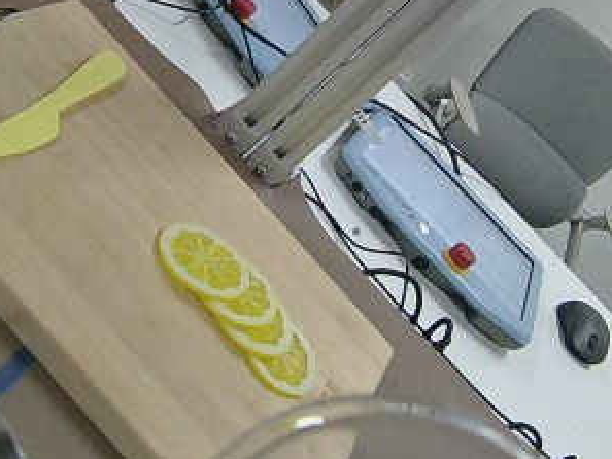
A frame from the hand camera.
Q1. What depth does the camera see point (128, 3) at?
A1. I'd estimate 0.956 meters.

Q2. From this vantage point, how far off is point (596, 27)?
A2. I'd estimate 2.442 meters.

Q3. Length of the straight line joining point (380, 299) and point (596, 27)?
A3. Around 1.940 meters, point to point.

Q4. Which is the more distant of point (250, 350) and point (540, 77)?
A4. It would be point (540, 77).

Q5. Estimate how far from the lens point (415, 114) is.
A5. About 1.356 meters.

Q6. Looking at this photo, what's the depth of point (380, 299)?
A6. Roughly 0.725 meters from the viewpoint.

